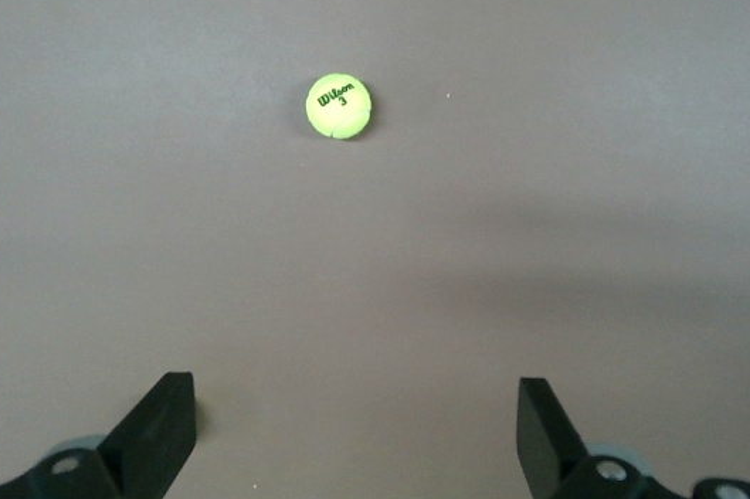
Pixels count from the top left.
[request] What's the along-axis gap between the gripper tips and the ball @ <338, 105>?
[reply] 414 mm
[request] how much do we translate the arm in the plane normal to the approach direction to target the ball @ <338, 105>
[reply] left by 45 mm, up by 124 mm
